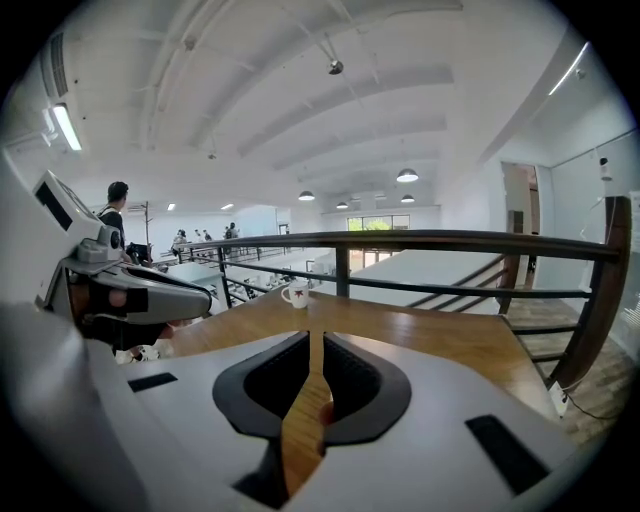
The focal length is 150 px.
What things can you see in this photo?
Gripper jaws, a mug, a wooden table, a railing, ceiling lamps, people

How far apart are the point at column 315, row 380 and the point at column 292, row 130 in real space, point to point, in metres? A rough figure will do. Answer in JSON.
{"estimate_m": 4.0}

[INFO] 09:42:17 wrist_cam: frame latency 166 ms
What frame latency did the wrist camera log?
The logged frame latency was 166 ms.

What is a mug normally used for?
Drinking hot drinks like coffee or tea

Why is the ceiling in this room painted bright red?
The ceiling isn't red; it's white.

